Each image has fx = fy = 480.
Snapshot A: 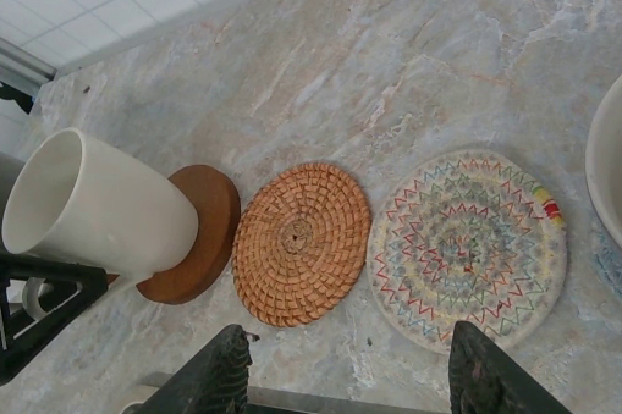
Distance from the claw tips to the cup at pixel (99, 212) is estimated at 9.0 in.
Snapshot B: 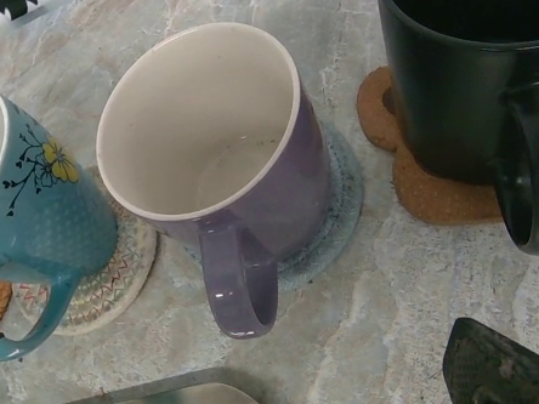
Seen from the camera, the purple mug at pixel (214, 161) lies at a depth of 10.3 in.
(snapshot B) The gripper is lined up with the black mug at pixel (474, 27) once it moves 4.8 in right and 1.5 in up.
